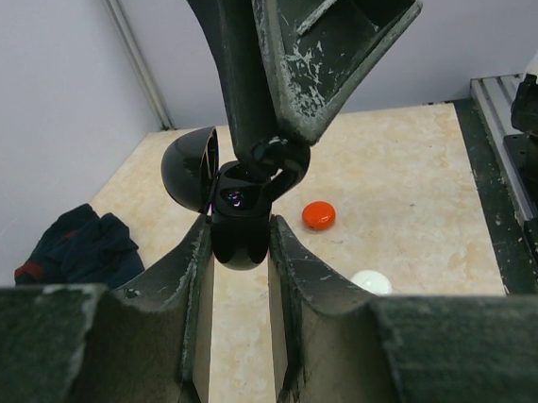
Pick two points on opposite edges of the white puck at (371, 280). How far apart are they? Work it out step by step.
True size ≈ 4.4 cm
Opposite edges: (356, 273), (392, 291)
Apparent size = √((392 − 356)² + (291 − 273)²) = 40 px
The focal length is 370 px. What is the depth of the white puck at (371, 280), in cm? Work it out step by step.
Distance from the camera = focal length × true size / apparent size = 370 × 4.4 / 40 = 40.7 cm
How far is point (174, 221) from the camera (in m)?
0.648
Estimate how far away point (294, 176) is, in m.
0.108
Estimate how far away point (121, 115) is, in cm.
87.3
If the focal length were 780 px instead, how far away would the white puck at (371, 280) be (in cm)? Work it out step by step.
Distance from the camera = focal length × true size / apparent size = 780 × 4.4 / 40 = 85.8 cm
